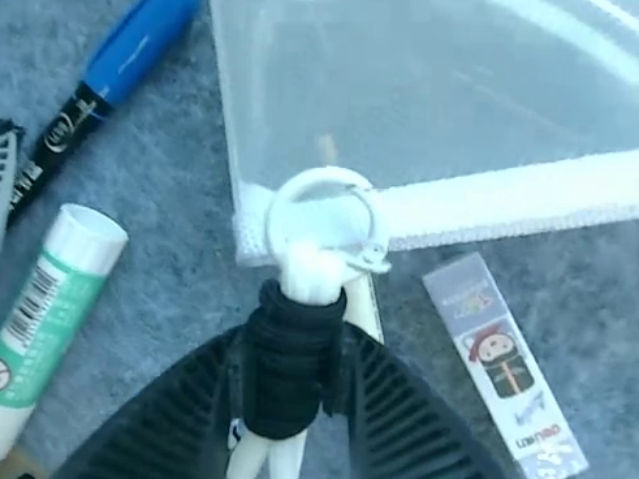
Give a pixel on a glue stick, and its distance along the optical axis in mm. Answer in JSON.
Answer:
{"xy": [34, 315], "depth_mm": 167}

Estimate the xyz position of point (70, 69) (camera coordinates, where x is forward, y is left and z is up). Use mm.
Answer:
(176, 75, 51)

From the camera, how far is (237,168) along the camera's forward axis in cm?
17.0

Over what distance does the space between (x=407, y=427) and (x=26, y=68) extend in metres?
0.155

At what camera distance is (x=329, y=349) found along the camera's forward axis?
0.122 meters

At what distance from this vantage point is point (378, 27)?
164 millimetres

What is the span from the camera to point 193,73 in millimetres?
173

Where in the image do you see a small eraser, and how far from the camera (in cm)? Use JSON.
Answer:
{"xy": [495, 367], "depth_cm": 15.1}

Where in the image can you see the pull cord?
(281, 388)

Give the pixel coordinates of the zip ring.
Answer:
[319, 224]

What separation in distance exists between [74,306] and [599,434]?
151mm

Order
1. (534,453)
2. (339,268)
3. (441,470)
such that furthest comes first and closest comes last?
(534,453) → (339,268) → (441,470)

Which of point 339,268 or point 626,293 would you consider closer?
point 339,268

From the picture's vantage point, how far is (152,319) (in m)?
0.181

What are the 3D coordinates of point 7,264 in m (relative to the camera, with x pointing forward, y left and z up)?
(0.188, 0.099, -0.008)

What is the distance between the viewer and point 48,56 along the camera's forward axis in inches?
6.94

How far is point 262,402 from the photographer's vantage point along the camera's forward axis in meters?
0.123

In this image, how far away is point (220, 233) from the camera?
17.6 centimetres

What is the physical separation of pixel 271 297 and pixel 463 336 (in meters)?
0.057

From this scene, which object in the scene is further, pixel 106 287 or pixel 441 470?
pixel 106 287

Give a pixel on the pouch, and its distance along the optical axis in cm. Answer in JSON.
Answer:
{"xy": [475, 48], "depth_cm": 16.0}
